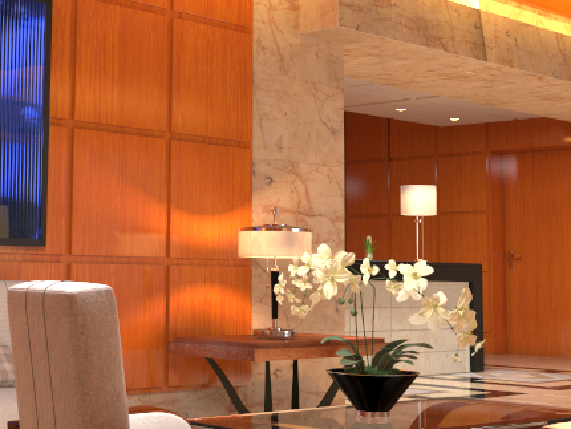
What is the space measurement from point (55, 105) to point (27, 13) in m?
0.57

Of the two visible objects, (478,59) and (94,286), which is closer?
(94,286)

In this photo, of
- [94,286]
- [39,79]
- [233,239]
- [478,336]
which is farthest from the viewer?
[478,336]

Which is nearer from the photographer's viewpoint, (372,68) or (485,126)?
(372,68)

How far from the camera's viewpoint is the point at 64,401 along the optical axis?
9.46ft

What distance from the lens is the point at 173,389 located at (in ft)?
24.6

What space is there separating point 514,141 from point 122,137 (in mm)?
9620

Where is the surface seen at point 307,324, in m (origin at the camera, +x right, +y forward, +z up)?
(0.15, 8.53, -0.78)

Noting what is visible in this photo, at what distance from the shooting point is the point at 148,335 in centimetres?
730

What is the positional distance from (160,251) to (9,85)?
1.52m

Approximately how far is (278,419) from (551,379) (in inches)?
340

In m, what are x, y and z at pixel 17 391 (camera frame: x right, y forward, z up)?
(-0.73, 3.21, -0.49)

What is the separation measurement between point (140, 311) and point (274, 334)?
2.73 ft

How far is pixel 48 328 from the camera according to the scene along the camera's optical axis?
2935mm

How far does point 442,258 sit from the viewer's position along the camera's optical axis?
54.4 ft

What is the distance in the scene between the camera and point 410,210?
1279cm

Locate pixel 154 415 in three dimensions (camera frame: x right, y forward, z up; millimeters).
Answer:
(-381, 3449, -581)

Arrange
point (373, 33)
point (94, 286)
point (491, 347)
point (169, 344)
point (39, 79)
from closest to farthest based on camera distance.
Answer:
point (94, 286)
point (39, 79)
point (169, 344)
point (373, 33)
point (491, 347)

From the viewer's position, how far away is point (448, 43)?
9.37 metres

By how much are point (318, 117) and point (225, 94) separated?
103 centimetres

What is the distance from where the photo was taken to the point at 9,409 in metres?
5.62

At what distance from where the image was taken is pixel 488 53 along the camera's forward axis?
9800mm

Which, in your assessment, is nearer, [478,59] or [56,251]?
[56,251]
